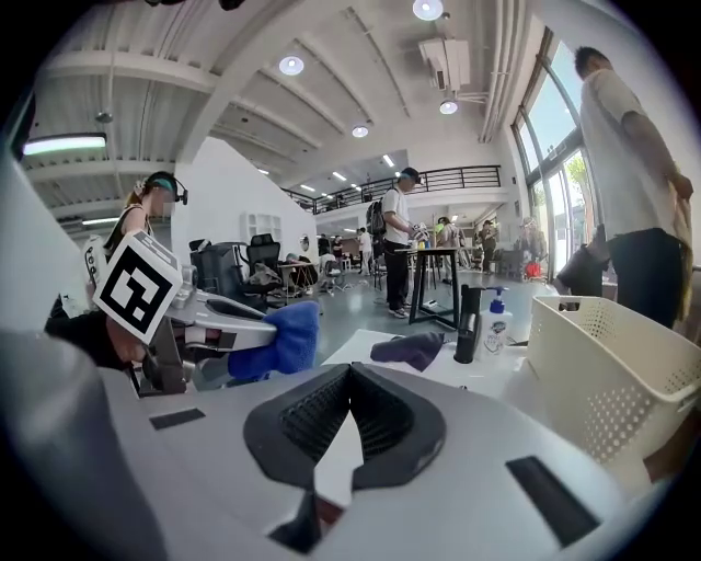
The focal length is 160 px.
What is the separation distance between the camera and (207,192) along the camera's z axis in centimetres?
215.6

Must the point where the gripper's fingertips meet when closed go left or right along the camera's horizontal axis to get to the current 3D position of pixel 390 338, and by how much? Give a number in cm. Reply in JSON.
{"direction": "right", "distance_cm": 11.4}

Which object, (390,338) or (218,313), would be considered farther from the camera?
(390,338)

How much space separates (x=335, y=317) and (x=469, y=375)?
1.75 meters

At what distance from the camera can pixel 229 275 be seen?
190.2 centimetres

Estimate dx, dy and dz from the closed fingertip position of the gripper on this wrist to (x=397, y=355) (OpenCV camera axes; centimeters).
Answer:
(10.8, 11.1, 24.0)

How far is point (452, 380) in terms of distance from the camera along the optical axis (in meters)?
0.28

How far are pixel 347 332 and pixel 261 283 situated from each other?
1244mm

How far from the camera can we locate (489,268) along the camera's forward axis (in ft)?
13.83

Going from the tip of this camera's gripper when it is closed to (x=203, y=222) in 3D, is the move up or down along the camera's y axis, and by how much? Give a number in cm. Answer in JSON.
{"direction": "up", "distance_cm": 107.3}

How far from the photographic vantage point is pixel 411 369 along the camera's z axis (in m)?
0.33

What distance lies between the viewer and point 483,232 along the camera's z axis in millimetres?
4089

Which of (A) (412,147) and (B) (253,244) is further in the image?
(A) (412,147)

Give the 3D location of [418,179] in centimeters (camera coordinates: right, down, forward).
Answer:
(70.8, -109.8, 151.8)

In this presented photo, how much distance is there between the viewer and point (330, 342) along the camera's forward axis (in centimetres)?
139.2

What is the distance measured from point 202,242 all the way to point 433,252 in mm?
2971

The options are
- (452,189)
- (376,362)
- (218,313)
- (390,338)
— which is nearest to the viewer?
(218,313)

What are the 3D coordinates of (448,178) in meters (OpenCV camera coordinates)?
(3.245, -3.524, 4.564)

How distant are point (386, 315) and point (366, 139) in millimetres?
6919

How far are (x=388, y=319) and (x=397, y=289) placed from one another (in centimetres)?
34.1

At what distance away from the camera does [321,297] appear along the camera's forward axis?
2.94 meters

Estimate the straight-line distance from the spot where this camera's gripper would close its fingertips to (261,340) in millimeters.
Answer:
119

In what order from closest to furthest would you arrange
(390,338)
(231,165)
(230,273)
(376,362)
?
(376,362)
(390,338)
(230,273)
(231,165)

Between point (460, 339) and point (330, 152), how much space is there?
319.47 inches

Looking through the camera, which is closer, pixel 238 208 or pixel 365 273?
pixel 238 208

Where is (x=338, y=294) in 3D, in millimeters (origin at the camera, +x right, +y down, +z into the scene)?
(-249, 222, 3110)

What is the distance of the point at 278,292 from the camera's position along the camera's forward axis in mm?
2987
